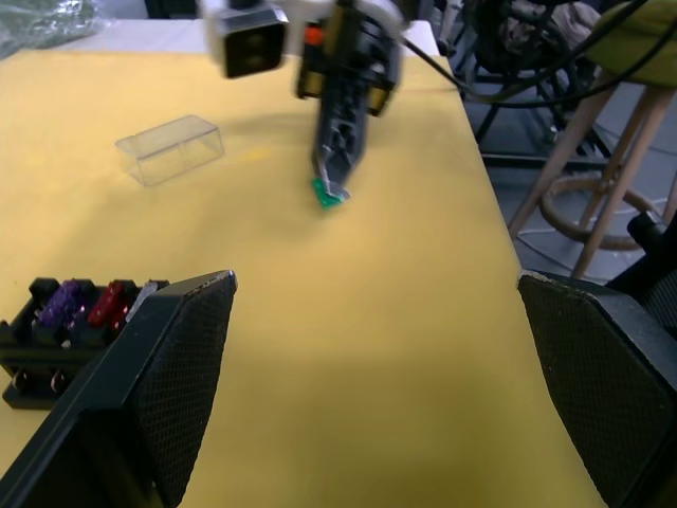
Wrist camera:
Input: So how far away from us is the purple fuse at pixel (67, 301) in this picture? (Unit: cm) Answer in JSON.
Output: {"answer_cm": 15.8}
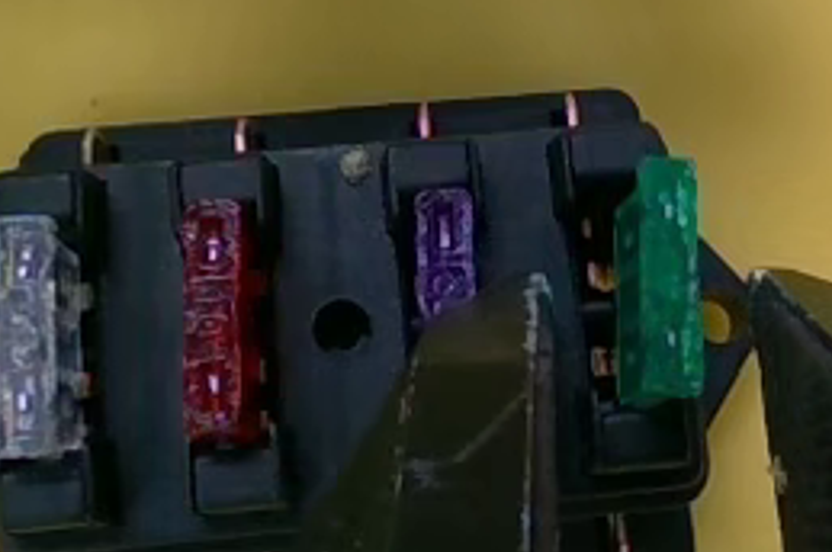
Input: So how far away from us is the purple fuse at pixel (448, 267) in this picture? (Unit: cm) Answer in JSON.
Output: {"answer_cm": 10.7}
